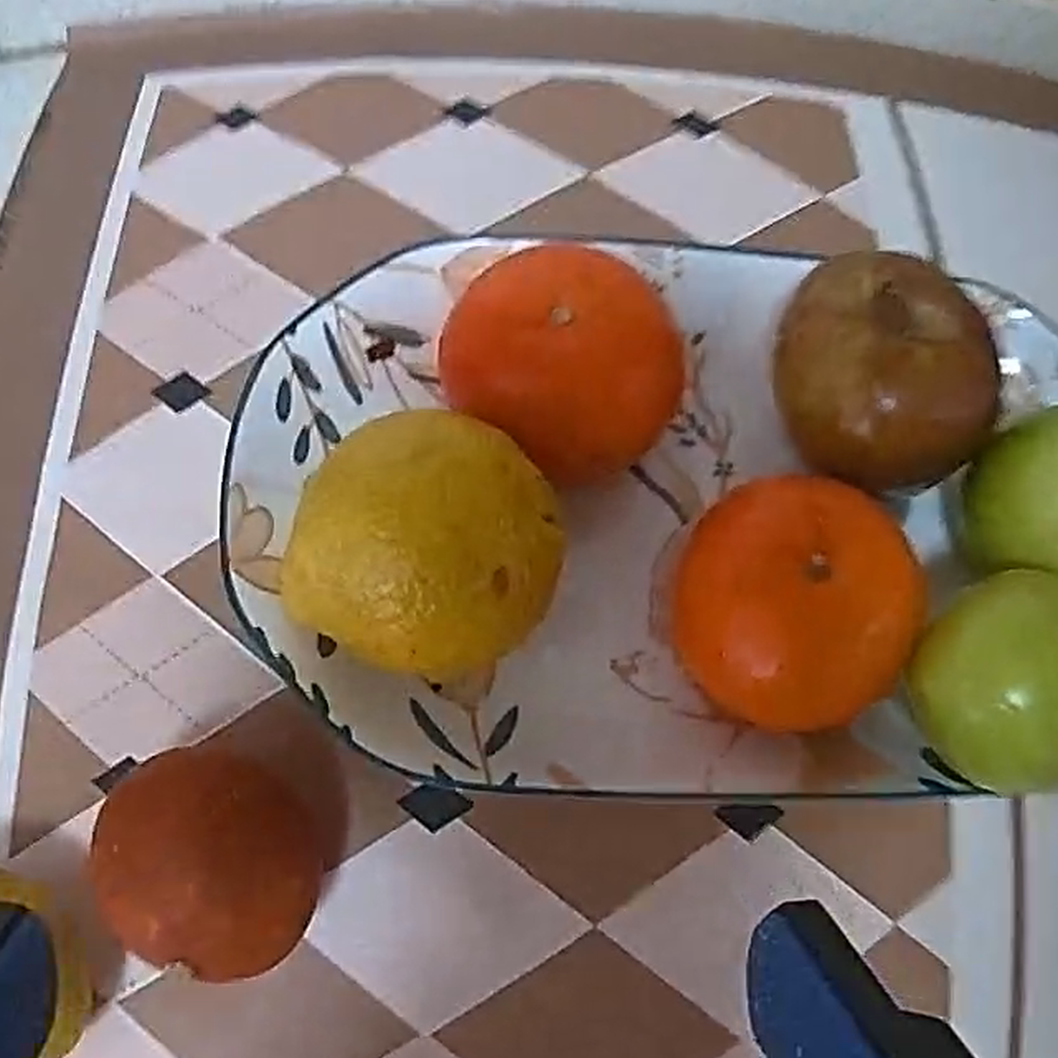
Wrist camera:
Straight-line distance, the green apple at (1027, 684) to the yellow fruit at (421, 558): 6in.
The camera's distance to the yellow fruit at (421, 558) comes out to 8in.
